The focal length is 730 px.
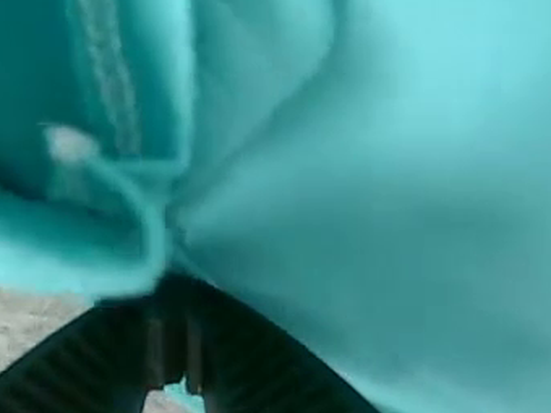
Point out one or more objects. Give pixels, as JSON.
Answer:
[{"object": "half-folded teal cotton shirt", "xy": [478, 114]}]

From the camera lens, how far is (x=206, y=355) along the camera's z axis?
11.4cm

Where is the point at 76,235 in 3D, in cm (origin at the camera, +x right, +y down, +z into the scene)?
(-3.3, 0.5, 11.9)

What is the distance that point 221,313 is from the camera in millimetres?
120

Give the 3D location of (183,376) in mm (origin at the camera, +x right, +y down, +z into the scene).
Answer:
(-15, 28, 122)

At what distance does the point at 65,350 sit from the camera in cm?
10.6

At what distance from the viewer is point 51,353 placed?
104 mm

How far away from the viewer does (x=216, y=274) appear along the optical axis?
0.419ft

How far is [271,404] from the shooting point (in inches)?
3.93

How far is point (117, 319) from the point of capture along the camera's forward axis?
0.379ft

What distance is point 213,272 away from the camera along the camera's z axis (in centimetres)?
12.8
